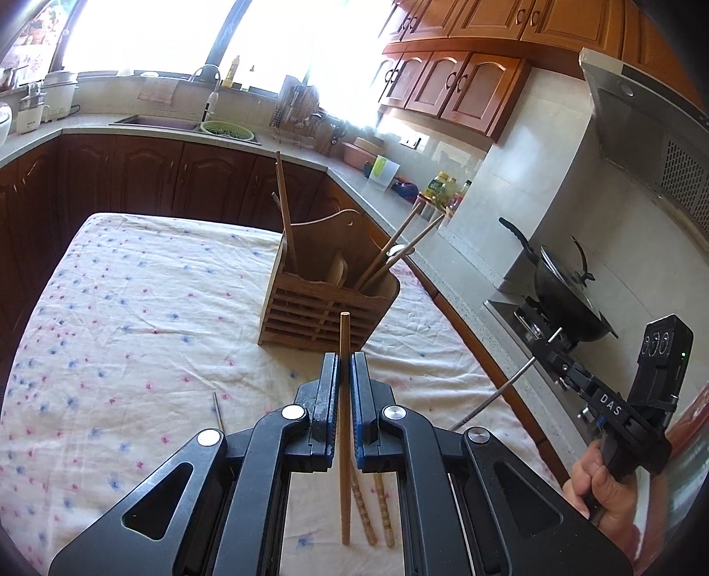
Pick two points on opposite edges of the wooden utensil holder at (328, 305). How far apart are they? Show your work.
Actual size ≈ 15.3 cm
Edges: (271, 272), (399, 288)
Size in pixels = √((399 - 271)² + (288 - 272)²) = 129 px
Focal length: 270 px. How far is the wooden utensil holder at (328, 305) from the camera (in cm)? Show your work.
Distance = focal length · actual size / size in pixels = 270 · 15.3 / 129 = 32.0 cm
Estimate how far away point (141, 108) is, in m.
1.029
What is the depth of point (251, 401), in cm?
27.4
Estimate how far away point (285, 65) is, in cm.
136.3
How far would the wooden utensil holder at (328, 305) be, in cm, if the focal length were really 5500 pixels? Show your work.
Distance = focal length · actual size / size in pixels = 5500 · 15.3 / 129 = 652.3 cm
